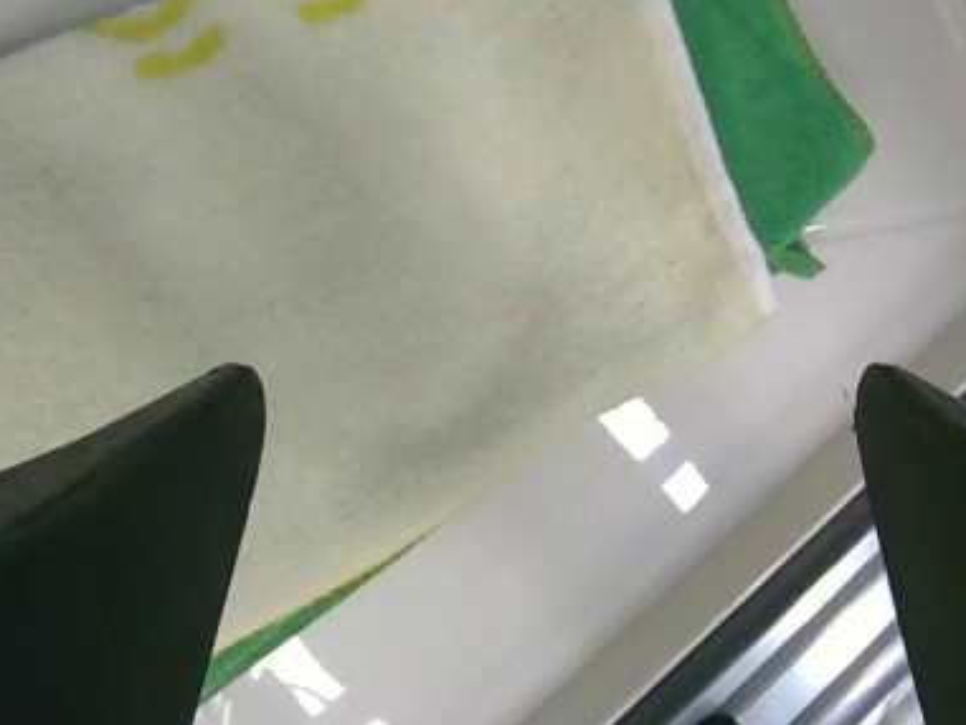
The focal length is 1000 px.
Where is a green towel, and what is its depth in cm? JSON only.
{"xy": [794, 145], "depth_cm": 27.9}
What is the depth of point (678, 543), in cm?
31.3
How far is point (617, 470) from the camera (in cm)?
29.9
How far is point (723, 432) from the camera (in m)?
0.31
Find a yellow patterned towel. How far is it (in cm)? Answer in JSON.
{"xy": [399, 171], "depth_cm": 22.7}
